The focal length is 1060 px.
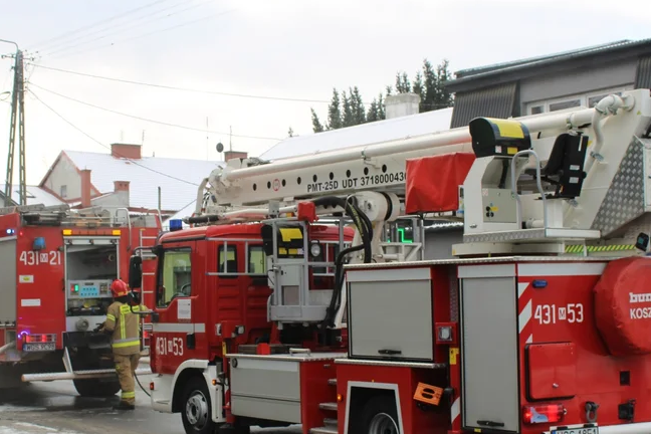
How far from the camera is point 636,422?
9652mm

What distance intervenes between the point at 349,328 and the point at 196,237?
3.25 metres

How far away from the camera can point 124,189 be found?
2284 inches

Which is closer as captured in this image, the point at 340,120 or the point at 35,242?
the point at 35,242

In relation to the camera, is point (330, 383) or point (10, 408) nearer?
point (330, 383)

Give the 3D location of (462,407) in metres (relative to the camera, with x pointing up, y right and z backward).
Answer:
(-1.69, 1.22, -9.47)

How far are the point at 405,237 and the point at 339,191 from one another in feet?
4.03

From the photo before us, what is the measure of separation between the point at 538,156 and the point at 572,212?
0.62 metres

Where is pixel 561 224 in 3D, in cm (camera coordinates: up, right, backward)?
(-7, 215, -984)

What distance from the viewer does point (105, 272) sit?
1866cm

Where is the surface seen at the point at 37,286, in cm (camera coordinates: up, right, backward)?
(-118, -487, -1765)

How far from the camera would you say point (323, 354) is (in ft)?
39.5

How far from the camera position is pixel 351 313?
10.8 meters

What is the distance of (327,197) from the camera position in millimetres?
12729

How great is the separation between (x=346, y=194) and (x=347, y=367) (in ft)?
8.12

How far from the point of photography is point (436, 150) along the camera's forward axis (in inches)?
446

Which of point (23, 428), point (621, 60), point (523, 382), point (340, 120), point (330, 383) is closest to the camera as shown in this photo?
point (523, 382)

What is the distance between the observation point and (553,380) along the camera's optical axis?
9.08 metres

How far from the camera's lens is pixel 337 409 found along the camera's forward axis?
11.1 m

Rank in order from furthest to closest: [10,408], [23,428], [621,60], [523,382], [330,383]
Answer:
1. [621,60]
2. [10,408]
3. [23,428]
4. [330,383]
5. [523,382]

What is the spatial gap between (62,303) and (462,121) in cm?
1218

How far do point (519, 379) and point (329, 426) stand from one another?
3048 mm

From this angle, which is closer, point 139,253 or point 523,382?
point 523,382
